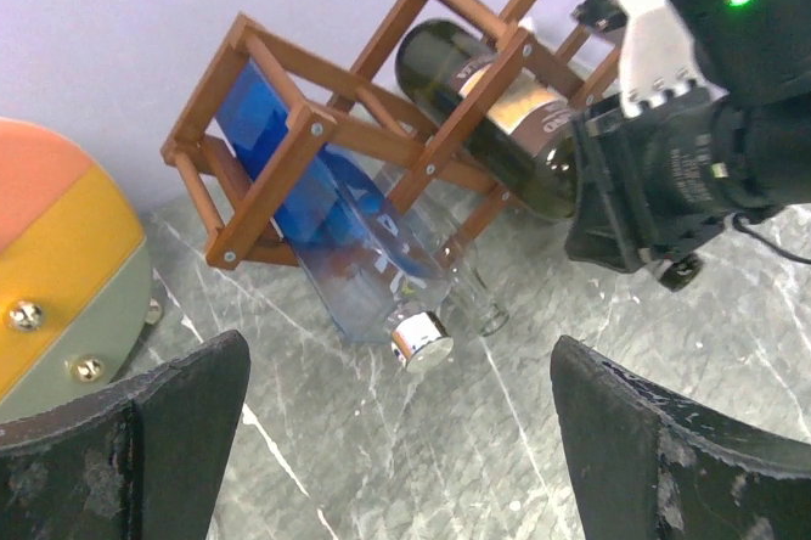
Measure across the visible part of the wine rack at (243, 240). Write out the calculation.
Actual size ≈ 35.6 cm
Edge pixels: (162, 155), (608, 85)
Size in pixels = √((608 − 162)² + (155 − 85)²) = 451 px
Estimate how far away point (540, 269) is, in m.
0.522
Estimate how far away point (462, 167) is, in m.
0.419
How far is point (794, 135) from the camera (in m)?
0.213
